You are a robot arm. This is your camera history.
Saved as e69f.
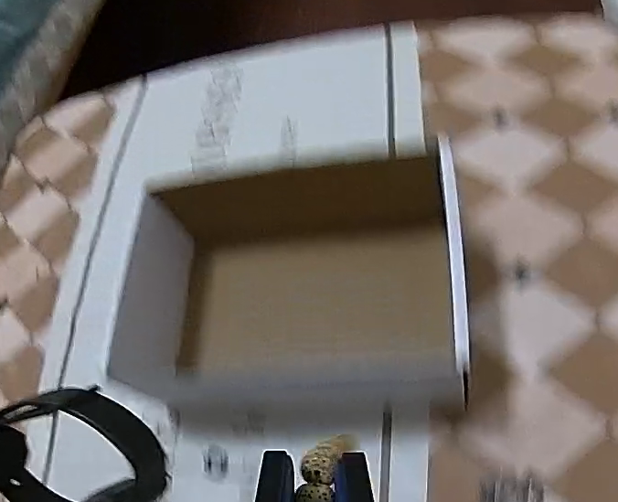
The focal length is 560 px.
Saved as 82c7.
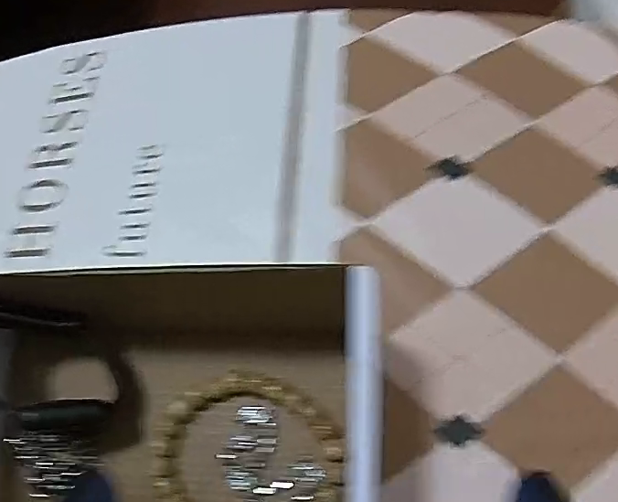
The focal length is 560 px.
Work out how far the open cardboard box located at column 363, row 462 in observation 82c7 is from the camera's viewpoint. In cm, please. 14.4 cm
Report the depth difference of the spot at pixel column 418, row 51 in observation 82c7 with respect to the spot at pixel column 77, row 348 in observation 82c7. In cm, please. 5.0 cm
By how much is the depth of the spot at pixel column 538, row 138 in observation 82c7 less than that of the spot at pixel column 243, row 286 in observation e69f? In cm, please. 9.2 cm
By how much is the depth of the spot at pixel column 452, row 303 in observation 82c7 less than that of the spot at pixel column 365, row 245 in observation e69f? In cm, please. 11.1 cm
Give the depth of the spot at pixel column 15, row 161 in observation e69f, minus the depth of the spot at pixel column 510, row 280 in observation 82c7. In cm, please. 27.7 cm
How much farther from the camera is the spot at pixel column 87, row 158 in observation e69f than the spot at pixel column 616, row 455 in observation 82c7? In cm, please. 27.6 cm
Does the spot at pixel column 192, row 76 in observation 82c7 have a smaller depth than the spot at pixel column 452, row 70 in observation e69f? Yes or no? Yes
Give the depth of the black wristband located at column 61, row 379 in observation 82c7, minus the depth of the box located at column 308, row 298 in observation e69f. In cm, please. -9.9 cm
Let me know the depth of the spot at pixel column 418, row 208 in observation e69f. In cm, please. 32.9 cm
